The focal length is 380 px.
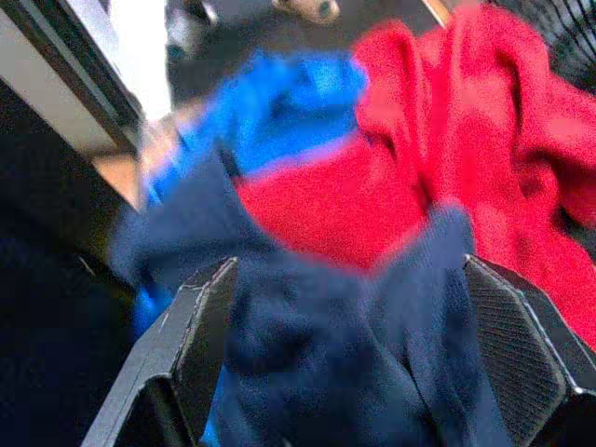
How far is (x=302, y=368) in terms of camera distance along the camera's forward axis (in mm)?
147

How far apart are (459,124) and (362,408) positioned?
0.427ft

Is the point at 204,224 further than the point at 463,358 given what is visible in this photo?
Yes

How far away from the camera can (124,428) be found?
0.062 meters

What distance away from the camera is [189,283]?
9.3 cm

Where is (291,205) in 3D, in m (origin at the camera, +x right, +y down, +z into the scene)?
(-0.004, -0.008, 0.161)

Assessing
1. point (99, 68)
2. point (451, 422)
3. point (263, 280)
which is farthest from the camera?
point (99, 68)

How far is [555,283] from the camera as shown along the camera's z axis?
0.173 m

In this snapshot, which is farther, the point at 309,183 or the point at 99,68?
the point at 99,68

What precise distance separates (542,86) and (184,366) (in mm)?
205

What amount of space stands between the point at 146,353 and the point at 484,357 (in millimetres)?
81

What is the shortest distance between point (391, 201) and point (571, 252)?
0.097 meters

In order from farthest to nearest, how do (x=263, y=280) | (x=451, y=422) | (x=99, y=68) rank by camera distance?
(x=99, y=68) → (x=263, y=280) → (x=451, y=422)

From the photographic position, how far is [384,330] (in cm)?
13.0

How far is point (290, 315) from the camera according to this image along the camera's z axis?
147 mm

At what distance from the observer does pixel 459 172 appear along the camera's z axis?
0.173 meters

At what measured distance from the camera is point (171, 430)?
71 mm

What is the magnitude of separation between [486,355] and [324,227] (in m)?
0.077

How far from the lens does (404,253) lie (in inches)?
5.52

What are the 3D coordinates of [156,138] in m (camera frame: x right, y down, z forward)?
(-0.356, -0.209, 0.936)

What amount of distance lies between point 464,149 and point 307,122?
73mm

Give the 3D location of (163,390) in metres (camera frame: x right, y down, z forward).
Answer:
(-0.025, 0.030, 0.069)
